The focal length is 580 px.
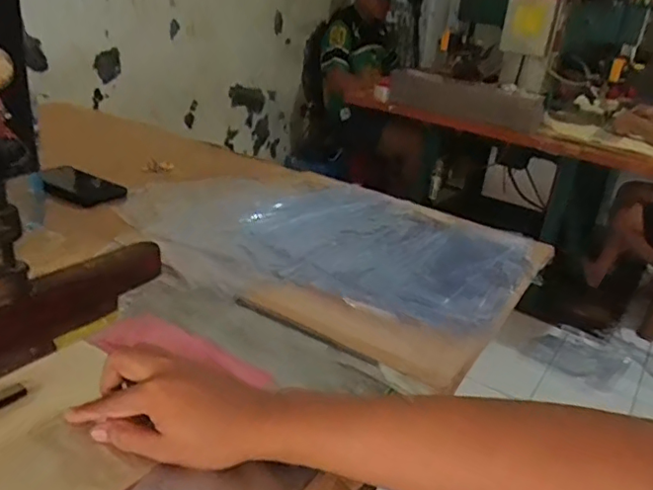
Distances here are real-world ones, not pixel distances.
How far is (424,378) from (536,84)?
232.9 centimetres

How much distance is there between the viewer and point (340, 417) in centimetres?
41.0

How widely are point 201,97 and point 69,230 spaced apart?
180.7cm

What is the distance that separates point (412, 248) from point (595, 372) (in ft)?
5.605

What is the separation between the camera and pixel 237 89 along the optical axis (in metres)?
2.580

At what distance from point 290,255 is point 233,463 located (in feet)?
1.254

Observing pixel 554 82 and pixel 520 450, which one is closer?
pixel 520 450

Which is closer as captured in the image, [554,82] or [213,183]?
[213,183]

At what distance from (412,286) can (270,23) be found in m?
2.307

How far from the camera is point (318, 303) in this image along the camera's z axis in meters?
0.661

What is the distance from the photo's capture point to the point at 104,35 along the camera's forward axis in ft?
6.580

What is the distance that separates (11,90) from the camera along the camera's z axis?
0.604 m

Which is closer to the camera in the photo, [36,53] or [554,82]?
[36,53]

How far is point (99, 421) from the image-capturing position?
45.4 centimetres

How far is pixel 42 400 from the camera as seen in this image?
1.590 feet

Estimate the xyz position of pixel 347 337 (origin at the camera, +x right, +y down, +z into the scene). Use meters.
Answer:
(0.022, 0.098, 0.611)

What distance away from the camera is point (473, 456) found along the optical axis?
374 millimetres

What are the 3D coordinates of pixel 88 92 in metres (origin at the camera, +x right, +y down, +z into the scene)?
(-0.831, -0.533, 2.013)

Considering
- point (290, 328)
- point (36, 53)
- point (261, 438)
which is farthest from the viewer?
point (36, 53)

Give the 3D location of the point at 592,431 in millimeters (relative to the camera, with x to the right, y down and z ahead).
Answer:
(168, 118, 364)

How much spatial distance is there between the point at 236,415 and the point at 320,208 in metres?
0.533

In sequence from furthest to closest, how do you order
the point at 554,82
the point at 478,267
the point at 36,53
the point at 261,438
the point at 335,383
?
the point at 554,82 → the point at 36,53 → the point at 478,267 → the point at 335,383 → the point at 261,438

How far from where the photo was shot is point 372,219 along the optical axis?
35.87 inches
